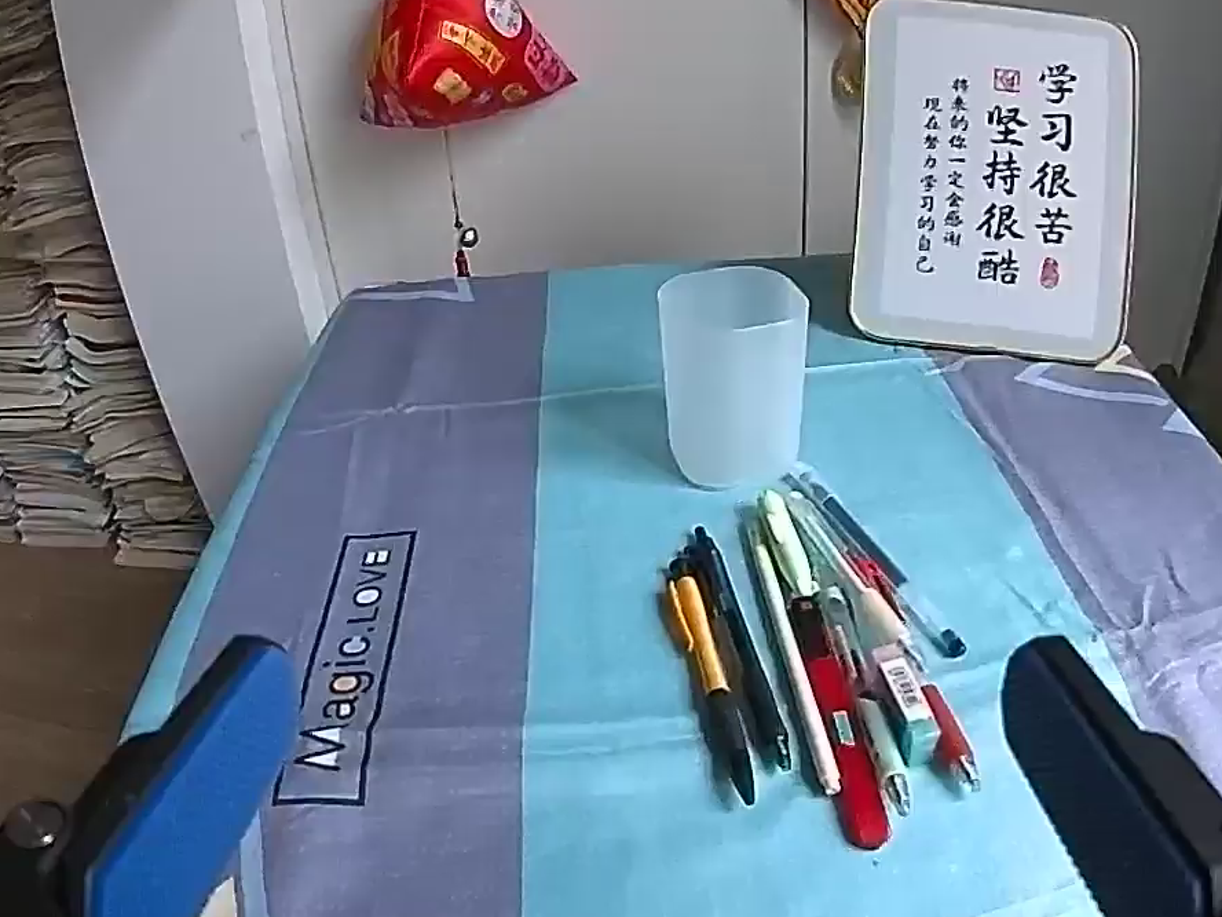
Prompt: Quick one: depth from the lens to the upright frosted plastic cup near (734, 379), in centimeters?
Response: ~40.2 cm

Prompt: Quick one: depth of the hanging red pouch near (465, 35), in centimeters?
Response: ~64.2 cm

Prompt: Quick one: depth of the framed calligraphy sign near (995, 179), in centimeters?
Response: ~51.8 cm

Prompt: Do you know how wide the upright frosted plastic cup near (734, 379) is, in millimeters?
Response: ~70 mm

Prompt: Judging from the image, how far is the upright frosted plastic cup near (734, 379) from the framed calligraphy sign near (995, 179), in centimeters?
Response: ~26.0 cm

